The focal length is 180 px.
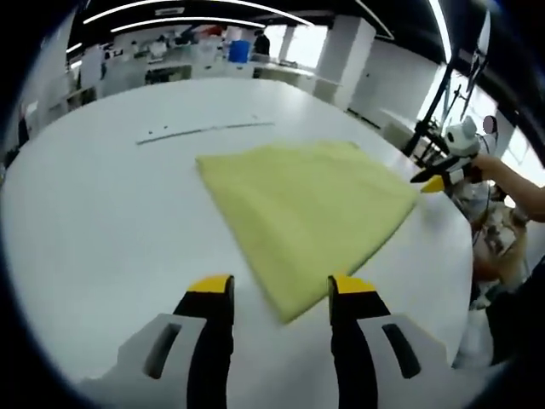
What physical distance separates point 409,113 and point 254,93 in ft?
14.705

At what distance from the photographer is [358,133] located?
1.669ft

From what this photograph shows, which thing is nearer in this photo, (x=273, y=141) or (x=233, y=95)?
(x=273, y=141)

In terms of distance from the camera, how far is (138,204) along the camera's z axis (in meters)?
0.156

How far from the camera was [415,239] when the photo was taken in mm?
225

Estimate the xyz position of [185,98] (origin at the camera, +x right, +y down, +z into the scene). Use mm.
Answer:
(-277, -299, 417)

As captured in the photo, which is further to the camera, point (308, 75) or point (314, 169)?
point (308, 75)

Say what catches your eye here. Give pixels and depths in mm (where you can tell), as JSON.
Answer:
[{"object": "white table", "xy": [102, 221]}, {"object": "yellow garment", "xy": [306, 209], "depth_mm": 209}]

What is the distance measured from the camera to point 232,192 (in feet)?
0.657

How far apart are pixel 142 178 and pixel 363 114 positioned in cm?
519.5

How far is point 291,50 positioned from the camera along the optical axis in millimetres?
4451

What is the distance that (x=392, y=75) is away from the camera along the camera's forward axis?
3.063 metres

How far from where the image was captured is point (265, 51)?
324.8 centimetres

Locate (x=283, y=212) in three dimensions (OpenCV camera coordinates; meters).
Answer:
(0.004, 0.013, 0.197)

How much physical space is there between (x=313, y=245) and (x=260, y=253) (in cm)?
5.6

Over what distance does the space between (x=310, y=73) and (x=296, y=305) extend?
3.709 m

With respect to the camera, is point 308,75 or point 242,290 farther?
point 308,75

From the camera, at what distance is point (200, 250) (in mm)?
146
